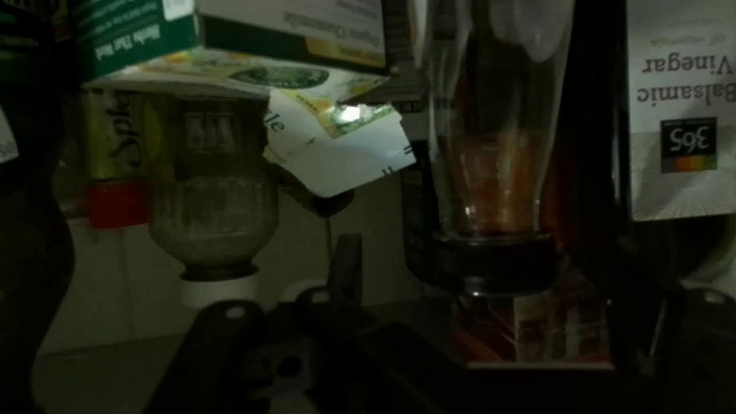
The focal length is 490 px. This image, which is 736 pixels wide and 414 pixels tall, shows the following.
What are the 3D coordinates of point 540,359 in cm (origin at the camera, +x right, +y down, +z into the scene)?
(8.8, 7.8, 24.8)

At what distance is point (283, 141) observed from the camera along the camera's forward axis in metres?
0.200

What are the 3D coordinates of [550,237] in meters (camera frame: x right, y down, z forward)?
(0.058, 0.010, 0.153)

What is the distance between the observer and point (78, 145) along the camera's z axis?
28.1 centimetres

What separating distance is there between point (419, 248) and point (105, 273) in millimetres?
245

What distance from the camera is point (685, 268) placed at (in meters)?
0.184

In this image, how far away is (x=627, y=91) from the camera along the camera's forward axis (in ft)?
0.555

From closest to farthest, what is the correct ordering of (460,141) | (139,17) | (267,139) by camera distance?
(139,17) → (460,141) → (267,139)

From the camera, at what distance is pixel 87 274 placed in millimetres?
386

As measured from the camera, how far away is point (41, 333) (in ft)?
0.522

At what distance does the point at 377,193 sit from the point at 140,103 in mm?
215

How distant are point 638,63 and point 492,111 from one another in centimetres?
6.6

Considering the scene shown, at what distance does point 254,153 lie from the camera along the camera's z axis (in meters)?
0.226

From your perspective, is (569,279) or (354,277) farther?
(569,279)

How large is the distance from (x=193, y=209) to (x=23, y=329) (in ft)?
0.284

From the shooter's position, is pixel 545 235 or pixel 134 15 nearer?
pixel 134 15

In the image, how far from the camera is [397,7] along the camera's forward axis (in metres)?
0.179
